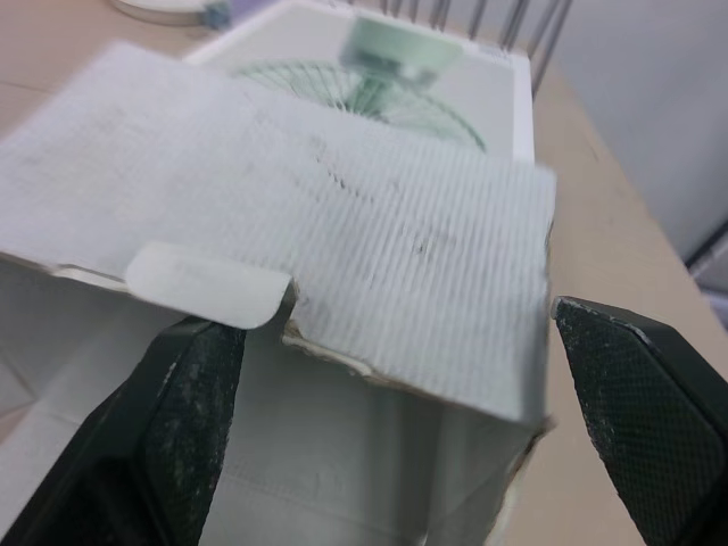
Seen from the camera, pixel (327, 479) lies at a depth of 14.9 cm.
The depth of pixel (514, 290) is 10.3 cm.
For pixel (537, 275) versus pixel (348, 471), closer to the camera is pixel (537, 275).
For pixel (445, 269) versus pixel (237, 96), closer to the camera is pixel (445, 269).
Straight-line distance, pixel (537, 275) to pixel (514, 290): 0.8 cm.
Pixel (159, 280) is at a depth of 8.7 cm.
